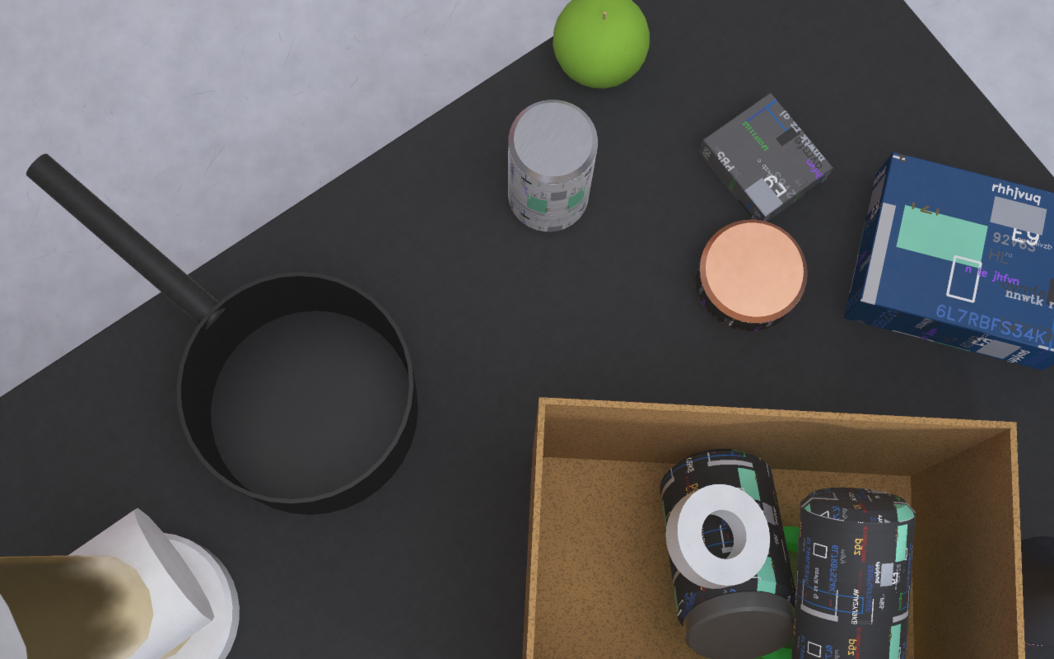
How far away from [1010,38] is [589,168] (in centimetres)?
104.6

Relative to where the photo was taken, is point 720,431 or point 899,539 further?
point 720,431

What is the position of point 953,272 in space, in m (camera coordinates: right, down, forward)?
(0.329, -0.044, 1.055)

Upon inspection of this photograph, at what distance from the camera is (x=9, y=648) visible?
1.597ft

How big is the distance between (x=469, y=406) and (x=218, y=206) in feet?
2.58

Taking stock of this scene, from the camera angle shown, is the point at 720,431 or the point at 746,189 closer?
the point at 720,431

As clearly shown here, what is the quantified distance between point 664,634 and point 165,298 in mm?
474

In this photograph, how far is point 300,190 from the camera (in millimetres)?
1755

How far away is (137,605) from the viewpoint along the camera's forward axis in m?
0.82

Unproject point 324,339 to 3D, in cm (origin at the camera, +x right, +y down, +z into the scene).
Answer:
(-16.1, 0.8, 108.6)

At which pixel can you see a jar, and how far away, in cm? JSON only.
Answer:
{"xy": [749, 603], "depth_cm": 89.3}

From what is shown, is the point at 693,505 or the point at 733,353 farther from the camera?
the point at 733,353

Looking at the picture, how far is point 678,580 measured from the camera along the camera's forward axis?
3.061 ft

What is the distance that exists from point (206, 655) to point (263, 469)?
146mm

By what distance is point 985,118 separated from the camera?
1145 mm

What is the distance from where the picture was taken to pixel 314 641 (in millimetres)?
1034

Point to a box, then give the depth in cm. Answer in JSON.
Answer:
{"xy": [765, 159], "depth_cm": 110.2}

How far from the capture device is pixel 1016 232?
106.4 centimetres

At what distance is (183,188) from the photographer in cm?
175.4
